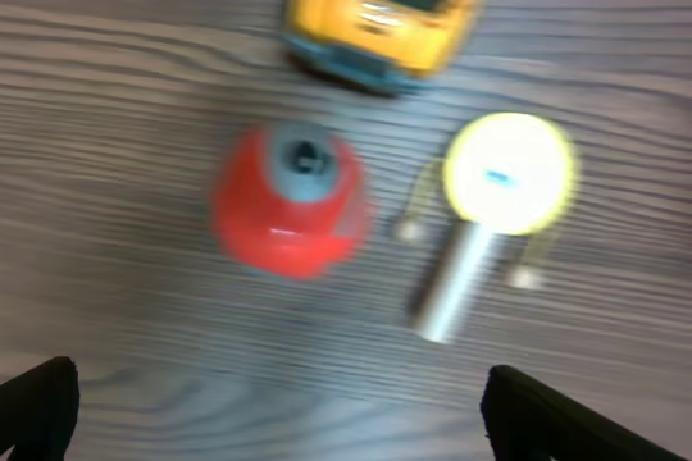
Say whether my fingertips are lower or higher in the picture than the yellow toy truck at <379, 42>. lower
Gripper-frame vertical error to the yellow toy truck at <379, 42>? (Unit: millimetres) up by 68 millimetres
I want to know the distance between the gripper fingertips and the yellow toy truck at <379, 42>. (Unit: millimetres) 108 millimetres
